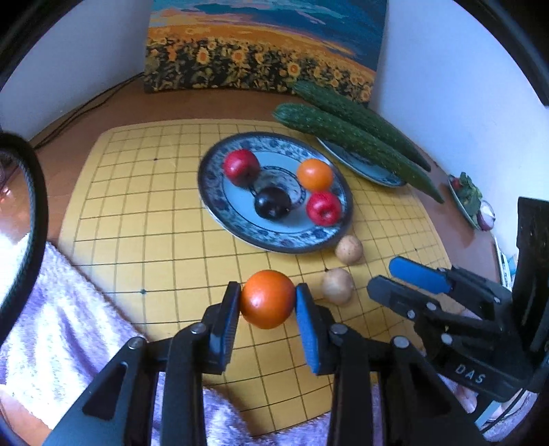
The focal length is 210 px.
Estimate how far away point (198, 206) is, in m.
0.17
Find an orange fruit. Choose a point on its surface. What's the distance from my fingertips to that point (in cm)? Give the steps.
Where the fingertips would meet: pixel (265, 288), depth ~ 13.1 cm
Orange fruit: pixel (267, 298), depth ~ 10.4 cm
Ahead = object depth - fingertip depth = 10.4 - 13.1 = -2.7 cm
Right of the fingertips ~ 0.1 cm
Down from the fingertips ~ -0.2 cm
Total distance = sqrt(ahead**2 + right**2 + down**2) = sqrt((-2.7)**2 + 0.1**2 + (-0.2)**2) = 2.7 cm
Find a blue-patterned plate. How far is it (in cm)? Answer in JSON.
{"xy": [220, 202], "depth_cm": 16.6}
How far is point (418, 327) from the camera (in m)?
0.09
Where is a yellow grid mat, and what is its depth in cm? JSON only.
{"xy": [137, 223], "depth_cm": 14.7}
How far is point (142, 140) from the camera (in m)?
0.20
